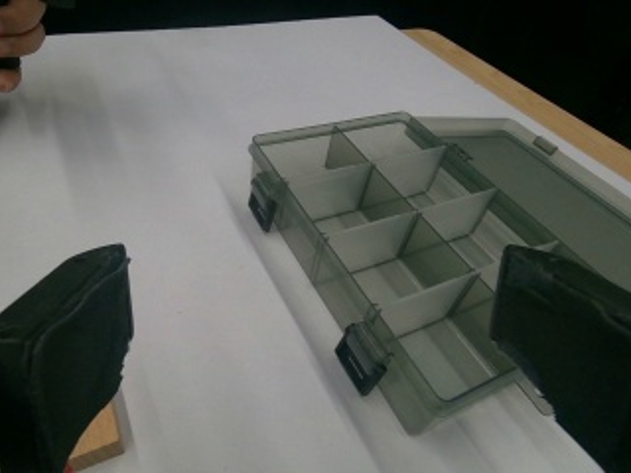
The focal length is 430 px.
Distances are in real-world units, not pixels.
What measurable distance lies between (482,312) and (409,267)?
0.184ft

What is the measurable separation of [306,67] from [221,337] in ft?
1.12

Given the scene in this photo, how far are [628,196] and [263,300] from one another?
296 mm

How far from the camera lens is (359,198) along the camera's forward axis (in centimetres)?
29.8

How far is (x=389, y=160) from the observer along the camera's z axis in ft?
0.95

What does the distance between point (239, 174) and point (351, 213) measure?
8.9 centimetres

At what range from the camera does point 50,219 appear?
0.839 ft

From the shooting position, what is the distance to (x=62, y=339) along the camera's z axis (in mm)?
60

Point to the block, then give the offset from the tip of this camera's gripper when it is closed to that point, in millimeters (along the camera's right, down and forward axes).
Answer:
(97, 442), offset (-84, 75, 48)

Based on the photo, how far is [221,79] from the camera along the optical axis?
418 millimetres

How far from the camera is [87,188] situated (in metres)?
0.28

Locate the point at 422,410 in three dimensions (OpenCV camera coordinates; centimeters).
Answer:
(4.6, 7.5, 18.9)

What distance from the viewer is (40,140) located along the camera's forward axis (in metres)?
0.31

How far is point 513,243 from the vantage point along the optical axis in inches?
11.37

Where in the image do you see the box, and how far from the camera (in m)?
[407,245], 0.270 m

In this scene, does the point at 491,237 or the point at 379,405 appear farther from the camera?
the point at 491,237

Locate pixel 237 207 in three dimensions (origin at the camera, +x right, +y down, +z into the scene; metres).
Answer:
(-0.054, -0.020, 0.292)

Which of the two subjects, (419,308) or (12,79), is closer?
(419,308)

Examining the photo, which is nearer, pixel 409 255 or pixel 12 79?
pixel 409 255
